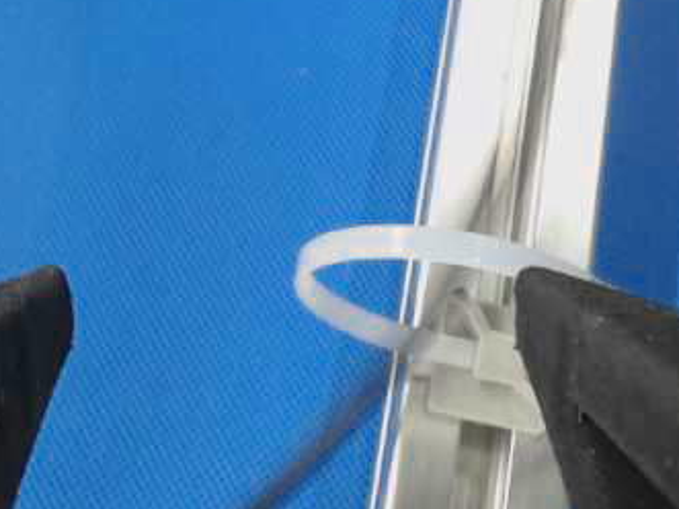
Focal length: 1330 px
(1) From this vantage point, how far off is the point at (374,107)? [meters] Number only.
Solution: 0.267
(2) From this vantage point, how far off is the point at (226,58)? [meters] Number only.
Solution: 0.268
(3) From this vantage point, how far off is the point at (249,128)? [meters] Number only.
Solution: 0.263
(4) From this vantage point, how far off is the point at (337,87)? [meters] Number only.
Solution: 0.268
(5) From this vantage point, how far off is the point at (70,458)? [meters] Number only.
Solution: 0.235
(6) From this vantage point, how far off is the point at (386,210)? [meters] Number only.
Solution: 0.259
